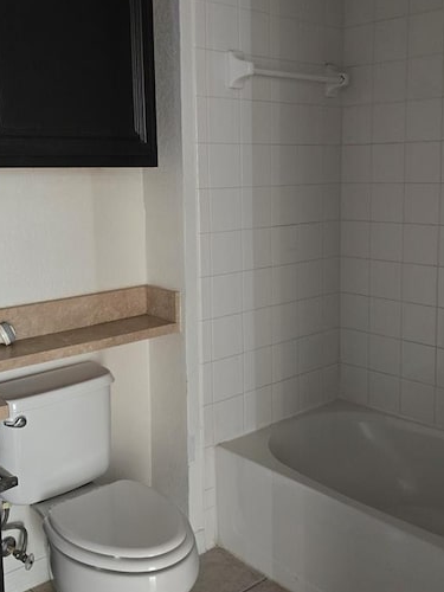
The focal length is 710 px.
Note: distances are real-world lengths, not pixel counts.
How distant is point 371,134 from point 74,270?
1.28 meters

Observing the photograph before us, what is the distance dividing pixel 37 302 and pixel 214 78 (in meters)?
0.95

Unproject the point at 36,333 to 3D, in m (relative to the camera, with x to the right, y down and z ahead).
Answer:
(-0.60, 0.12, 2.33)

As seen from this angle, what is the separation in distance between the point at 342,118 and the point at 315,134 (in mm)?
180

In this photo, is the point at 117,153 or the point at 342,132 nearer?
the point at 117,153

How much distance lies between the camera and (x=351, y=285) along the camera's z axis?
9.68 feet

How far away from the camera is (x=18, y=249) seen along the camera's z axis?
89.6 inches

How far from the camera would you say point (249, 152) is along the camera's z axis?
8.33 ft

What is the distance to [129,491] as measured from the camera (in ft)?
7.19

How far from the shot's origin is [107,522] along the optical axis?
2.04 metres

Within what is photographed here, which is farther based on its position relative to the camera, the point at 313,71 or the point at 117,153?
the point at 313,71

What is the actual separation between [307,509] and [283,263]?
915 millimetres

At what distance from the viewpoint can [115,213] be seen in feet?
8.15

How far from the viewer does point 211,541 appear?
265 cm

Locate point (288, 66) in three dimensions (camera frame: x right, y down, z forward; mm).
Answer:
(248, -857, 2618)

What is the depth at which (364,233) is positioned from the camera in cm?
286

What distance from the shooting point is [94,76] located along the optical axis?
2.05 meters

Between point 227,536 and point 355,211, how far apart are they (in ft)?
4.43

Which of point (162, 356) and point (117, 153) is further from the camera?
point (162, 356)

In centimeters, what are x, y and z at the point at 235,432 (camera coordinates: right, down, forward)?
(5, 50, 265)

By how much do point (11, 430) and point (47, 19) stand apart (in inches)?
45.2
